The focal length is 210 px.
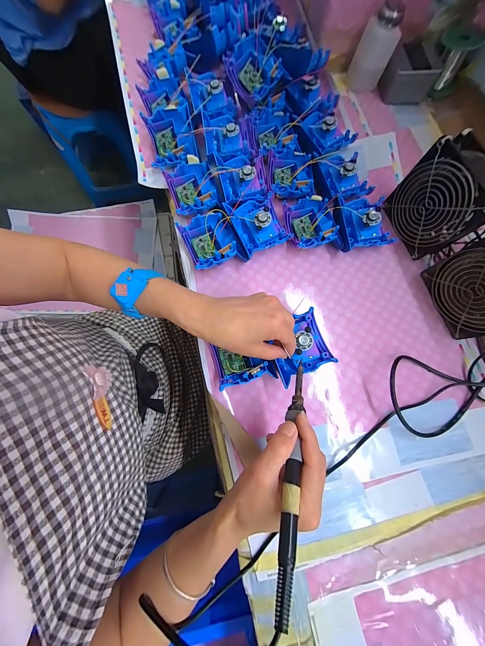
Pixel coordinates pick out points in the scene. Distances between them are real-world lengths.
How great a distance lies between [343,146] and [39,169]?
1.657 meters

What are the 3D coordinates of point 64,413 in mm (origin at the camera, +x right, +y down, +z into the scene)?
(-151, 77, 182)

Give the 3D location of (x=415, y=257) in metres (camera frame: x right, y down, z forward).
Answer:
(0.292, -0.110, 0.360)

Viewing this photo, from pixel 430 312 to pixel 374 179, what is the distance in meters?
0.260

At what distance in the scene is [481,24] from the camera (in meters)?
0.405

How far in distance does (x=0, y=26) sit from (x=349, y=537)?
1349 millimetres

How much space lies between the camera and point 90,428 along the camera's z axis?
0.197 m

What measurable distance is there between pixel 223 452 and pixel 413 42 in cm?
84.0

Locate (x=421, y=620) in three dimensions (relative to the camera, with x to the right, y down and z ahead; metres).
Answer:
(0.210, 0.349, 0.251)

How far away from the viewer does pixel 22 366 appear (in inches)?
6.50

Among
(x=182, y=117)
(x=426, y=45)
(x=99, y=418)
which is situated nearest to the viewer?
(x=99, y=418)

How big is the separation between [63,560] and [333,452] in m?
0.291

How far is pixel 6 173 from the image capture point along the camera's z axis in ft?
4.025

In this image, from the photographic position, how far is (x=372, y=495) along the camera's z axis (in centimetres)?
28.2

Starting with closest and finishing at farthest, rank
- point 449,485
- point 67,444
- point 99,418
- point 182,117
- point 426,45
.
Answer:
point 67,444
point 99,418
point 449,485
point 182,117
point 426,45

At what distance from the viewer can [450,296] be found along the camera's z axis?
320mm

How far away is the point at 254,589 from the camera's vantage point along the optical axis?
0.855 ft

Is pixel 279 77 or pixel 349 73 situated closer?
pixel 279 77

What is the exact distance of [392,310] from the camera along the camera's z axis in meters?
0.343

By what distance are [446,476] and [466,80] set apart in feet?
2.425

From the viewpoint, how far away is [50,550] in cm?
15.1

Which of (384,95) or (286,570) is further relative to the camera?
(384,95)
